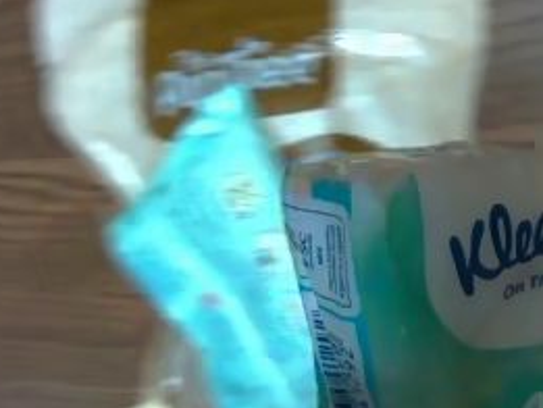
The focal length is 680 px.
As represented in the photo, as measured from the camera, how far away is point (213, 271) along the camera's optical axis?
208 millimetres

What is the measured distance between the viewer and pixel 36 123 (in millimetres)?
297

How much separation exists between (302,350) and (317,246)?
10.7 centimetres

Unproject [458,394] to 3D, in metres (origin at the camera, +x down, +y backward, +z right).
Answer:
(0.026, -0.087, 0.025)

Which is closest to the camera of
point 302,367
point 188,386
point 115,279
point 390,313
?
point 390,313

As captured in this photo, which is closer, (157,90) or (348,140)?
(348,140)

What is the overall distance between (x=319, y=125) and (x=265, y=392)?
0.274 ft

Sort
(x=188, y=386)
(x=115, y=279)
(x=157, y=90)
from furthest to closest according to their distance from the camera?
(x=115, y=279) > (x=188, y=386) > (x=157, y=90)

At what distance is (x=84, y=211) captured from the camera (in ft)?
0.96

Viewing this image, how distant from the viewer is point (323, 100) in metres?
0.20

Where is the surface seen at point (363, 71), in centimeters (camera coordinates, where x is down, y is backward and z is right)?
(-3.8, -20.1, 2.7)

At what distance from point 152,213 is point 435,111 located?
0.09m

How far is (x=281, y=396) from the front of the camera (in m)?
0.21

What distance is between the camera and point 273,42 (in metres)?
0.21

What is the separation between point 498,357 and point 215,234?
0.12 m

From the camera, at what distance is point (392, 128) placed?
203 mm

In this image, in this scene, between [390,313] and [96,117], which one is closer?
[390,313]

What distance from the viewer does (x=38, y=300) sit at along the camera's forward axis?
30.7 centimetres

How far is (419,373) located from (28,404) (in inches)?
10.80

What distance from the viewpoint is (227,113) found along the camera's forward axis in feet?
0.66

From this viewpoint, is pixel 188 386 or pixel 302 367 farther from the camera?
pixel 188 386

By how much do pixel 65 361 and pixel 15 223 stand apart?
61mm

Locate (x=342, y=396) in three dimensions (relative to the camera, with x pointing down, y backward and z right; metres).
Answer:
(0.025, -0.088, 0.009)
